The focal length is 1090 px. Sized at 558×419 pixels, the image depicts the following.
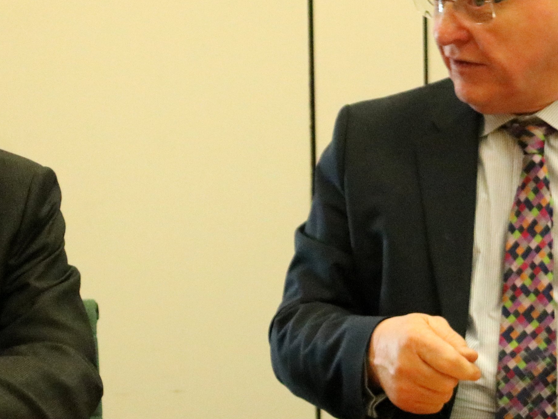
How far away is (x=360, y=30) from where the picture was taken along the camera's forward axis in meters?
3.14

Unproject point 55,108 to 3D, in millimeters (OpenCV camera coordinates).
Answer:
(-641, -291, 3093)

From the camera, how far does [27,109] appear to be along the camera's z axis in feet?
10.1

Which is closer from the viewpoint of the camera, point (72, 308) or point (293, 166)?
point (72, 308)

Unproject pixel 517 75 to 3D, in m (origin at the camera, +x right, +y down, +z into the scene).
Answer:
(0.43, -0.25, 2.04)

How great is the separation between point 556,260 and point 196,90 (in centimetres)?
137

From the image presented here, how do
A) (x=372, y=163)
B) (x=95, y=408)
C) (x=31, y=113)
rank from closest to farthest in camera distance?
(x=95, y=408) < (x=372, y=163) < (x=31, y=113)

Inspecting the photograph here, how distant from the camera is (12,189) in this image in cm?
192

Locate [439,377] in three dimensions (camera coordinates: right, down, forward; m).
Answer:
(0.23, 0.24, 1.64)

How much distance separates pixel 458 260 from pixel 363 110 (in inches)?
14.4

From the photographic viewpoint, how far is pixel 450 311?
2.03 m

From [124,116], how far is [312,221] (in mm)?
1063

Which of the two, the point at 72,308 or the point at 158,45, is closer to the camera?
the point at 72,308

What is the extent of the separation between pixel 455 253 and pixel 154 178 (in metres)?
1.29

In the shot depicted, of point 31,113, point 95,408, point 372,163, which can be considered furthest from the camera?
point 31,113

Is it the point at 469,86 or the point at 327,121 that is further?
the point at 327,121

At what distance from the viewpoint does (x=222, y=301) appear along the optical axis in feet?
10.4

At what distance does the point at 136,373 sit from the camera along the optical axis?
3.19 m

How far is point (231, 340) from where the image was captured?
3.20 m

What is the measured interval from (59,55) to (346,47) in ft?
2.69

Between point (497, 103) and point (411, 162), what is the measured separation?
0.19 m

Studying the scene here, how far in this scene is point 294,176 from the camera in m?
3.18

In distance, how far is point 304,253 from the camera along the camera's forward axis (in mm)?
2184
